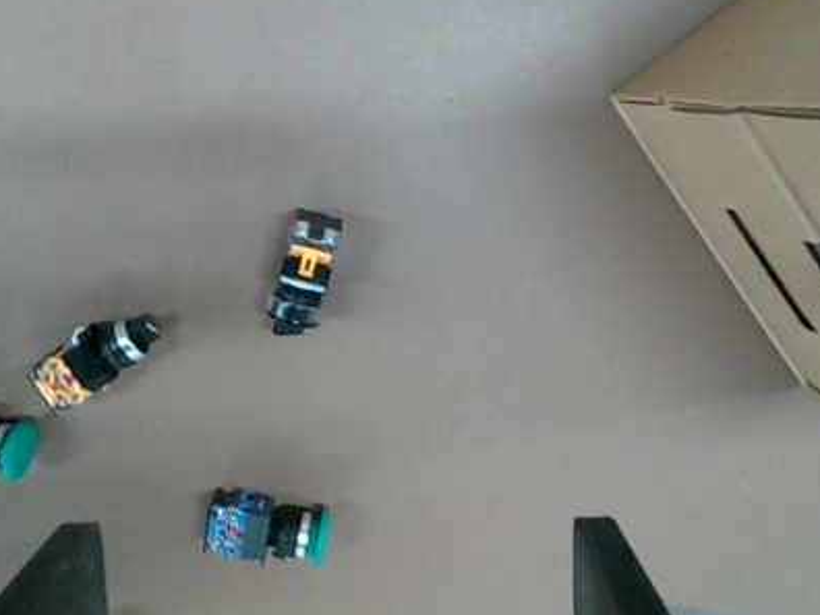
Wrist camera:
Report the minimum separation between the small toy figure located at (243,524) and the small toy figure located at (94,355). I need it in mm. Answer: 100 millimeters
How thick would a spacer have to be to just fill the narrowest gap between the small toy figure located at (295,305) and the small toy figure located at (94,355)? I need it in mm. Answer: 71 millimeters
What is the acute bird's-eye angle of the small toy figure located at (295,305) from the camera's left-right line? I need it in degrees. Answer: 75 deg
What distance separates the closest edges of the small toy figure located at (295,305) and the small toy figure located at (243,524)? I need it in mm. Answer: 111 millimeters
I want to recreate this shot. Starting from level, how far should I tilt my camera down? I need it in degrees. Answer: 74 deg
